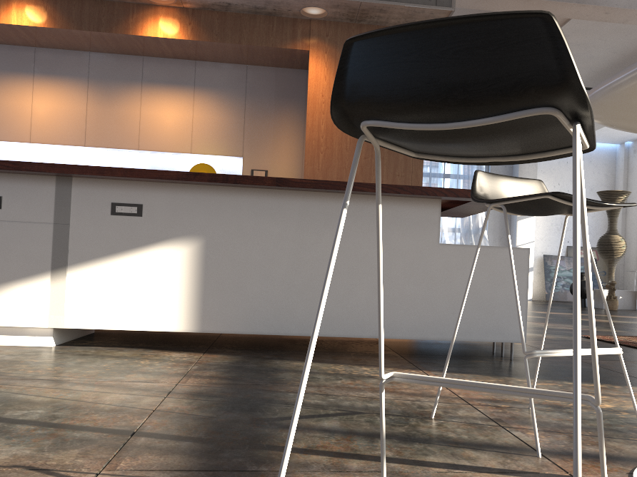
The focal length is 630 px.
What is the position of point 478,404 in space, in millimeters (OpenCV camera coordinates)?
(595, 617, 2294)

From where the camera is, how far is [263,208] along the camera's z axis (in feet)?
11.5

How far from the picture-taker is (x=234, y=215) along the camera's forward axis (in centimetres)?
350

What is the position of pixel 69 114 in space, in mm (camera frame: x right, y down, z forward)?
(-2316, -1155, 6094)

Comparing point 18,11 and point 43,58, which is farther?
point 43,58

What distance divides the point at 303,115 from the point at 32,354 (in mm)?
3771

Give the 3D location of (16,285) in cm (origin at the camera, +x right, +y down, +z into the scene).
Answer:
(-158, 25, 341)

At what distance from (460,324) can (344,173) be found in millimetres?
2445

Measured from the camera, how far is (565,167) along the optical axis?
15456 mm

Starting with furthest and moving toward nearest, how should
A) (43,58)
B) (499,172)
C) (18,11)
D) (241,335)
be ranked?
(499,172) > (43,58) > (18,11) > (241,335)

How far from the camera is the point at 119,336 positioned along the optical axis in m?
4.04

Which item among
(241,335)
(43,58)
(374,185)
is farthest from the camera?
(43,58)

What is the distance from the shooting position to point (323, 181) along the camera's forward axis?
11.2 feet

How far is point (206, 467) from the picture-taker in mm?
1470

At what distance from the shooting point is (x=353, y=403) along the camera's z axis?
7.37ft

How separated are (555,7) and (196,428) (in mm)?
6310

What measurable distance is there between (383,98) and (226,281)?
2.63 meters

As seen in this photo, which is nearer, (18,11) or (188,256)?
(188,256)

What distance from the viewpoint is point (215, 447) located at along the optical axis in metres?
1.64

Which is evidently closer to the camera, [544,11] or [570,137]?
[544,11]

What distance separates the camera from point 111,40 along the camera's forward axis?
19.1 feet

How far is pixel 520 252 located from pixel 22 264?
107 inches

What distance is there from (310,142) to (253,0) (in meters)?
1.26
